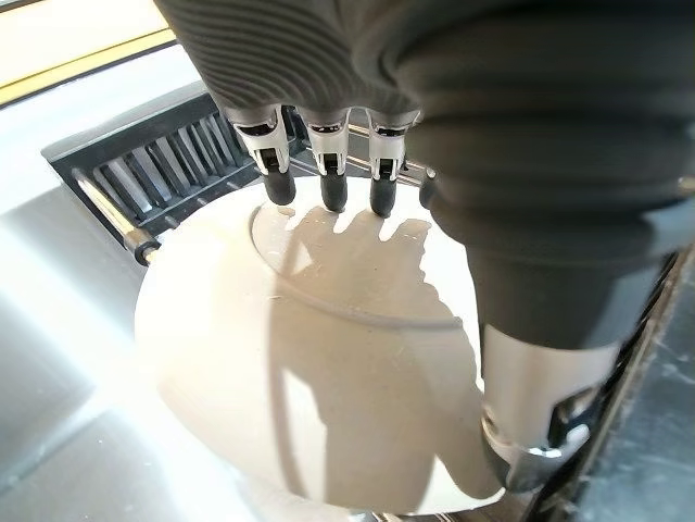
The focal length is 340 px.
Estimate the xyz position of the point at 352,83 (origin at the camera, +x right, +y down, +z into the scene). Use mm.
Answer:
(-1, -49, 85)

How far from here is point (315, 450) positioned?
3.98 inches

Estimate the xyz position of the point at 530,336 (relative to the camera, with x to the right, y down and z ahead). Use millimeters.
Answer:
(34, 11, 66)

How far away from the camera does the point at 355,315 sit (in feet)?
0.413

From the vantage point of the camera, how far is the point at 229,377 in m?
0.111

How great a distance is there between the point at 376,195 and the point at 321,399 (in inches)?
4.07

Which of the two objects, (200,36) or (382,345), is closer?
(200,36)

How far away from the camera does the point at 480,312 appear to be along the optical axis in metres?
0.072

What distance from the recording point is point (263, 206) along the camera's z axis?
17.2 centimetres

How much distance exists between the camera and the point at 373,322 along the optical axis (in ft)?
0.411

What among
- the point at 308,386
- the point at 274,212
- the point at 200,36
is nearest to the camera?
the point at 200,36

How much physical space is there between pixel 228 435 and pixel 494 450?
76 millimetres

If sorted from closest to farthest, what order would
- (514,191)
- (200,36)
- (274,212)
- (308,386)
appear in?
(514,191), (200,36), (308,386), (274,212)

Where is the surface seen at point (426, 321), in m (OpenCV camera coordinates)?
(0.027, 0.015, 0.127)

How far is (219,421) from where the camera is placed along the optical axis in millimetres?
105

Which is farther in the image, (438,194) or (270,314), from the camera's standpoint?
(270,314)

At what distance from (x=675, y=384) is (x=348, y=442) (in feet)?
0.348

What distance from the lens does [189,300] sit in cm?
13.0

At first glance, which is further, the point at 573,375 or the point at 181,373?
the point at 181,373

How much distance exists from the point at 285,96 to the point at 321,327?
0.074 m

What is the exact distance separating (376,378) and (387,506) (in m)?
0.035

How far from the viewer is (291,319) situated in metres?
0.125

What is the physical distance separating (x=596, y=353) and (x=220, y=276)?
124 mm
